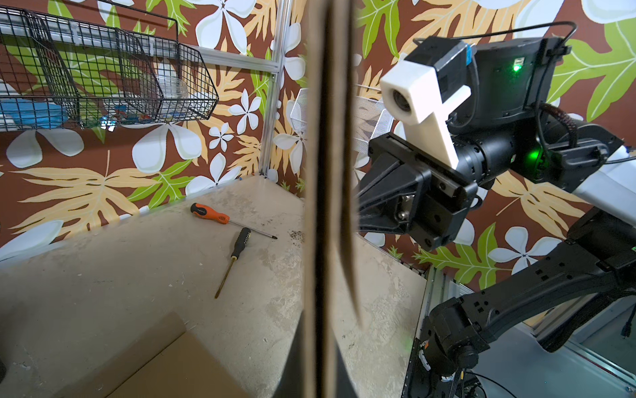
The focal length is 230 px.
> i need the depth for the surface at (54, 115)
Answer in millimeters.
316 mm
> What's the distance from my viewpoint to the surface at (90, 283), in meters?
0.433 m
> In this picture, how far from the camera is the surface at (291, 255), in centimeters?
62.3 cm
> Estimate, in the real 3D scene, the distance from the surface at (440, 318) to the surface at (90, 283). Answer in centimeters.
66.7 cm
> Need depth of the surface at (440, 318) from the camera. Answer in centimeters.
42.5 cm
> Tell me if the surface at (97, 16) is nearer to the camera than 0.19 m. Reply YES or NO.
NO
